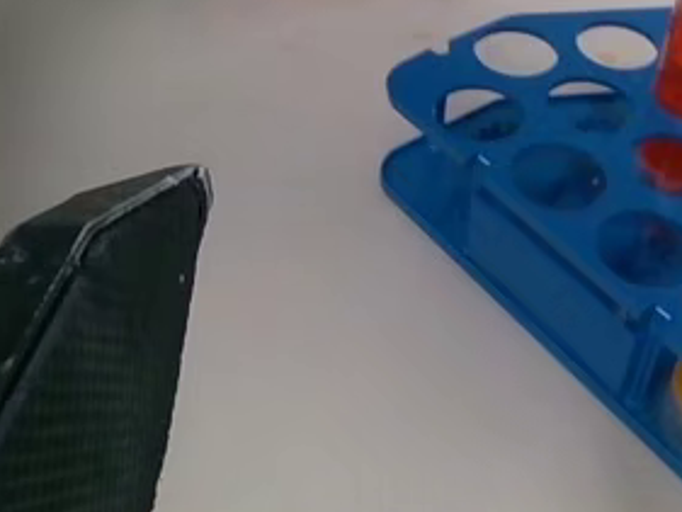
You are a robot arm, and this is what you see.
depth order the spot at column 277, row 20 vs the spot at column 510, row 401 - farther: The spot at column 277, row 20
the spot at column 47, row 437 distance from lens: 68 millimeters
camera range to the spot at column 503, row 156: 283 millimeters
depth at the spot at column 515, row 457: 267 millimeters
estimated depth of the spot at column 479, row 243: 294 millimeters
